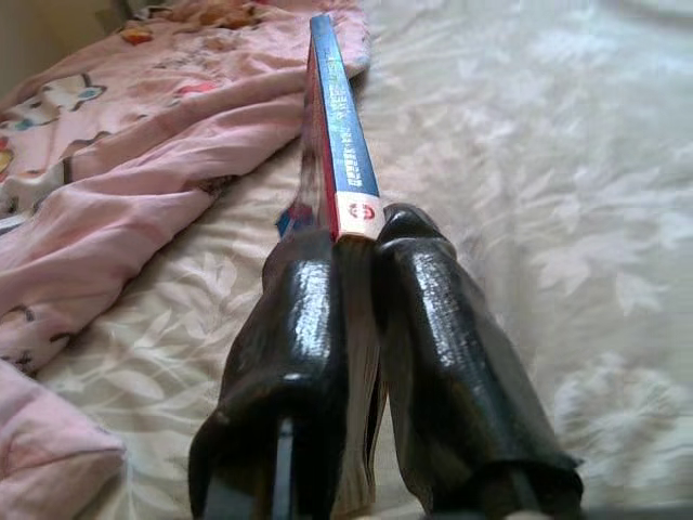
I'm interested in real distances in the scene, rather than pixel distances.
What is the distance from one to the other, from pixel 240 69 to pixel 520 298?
54.1 cm

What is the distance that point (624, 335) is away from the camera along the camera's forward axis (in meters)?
0.225

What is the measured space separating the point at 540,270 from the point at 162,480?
0.810 ft

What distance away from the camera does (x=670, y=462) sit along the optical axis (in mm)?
180

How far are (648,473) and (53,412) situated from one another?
0.291 meters

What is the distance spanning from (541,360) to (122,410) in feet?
0.782

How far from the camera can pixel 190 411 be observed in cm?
24.6

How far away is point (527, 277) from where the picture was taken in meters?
0.268

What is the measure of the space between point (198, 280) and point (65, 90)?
0.617m

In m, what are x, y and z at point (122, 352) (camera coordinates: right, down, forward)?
(-0.145, 0.064, 0.287)

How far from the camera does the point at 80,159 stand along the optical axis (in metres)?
0.443

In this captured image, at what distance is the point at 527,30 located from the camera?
0.558 m

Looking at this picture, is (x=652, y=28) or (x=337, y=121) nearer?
(x=337, y=121)

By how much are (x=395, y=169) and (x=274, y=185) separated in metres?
0.115

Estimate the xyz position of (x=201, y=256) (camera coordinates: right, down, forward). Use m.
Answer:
(-0.113, 0.000, 0.350)

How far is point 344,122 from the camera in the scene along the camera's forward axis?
123 mm

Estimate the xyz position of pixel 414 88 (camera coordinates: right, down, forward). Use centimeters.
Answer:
(8.7, -20.0, 51.1)

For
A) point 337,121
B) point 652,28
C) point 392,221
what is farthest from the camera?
point 652,28

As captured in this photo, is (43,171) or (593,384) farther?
(43,171)

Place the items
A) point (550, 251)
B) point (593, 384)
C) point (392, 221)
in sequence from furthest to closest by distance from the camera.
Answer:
point (550, 251), point (593, 384), point (392, 221)

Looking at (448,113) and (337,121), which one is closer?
(337,121)

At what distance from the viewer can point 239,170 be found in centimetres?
41.3

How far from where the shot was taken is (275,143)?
0.442 metres
